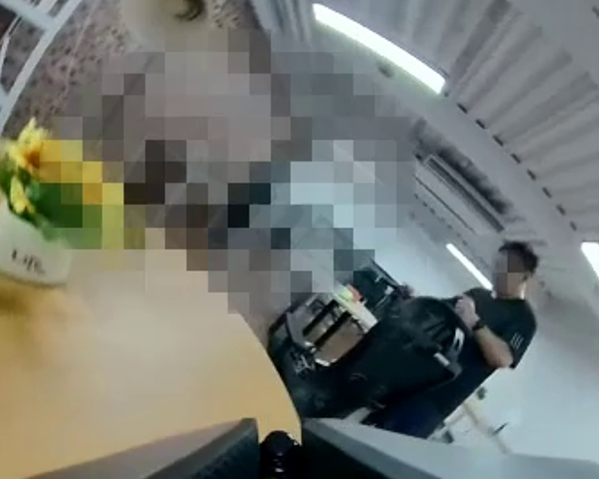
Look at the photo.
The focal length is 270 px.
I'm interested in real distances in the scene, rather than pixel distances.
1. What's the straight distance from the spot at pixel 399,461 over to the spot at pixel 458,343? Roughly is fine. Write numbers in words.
one hundred two centimetres
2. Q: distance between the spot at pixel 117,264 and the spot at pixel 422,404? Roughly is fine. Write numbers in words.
one hundred twenty centimetres
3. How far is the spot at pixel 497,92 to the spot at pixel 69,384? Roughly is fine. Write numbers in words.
three hundred fourteen centimetres
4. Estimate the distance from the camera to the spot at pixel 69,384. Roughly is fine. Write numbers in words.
twenty-one centimetres
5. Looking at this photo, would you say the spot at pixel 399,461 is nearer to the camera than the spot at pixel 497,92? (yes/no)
yes
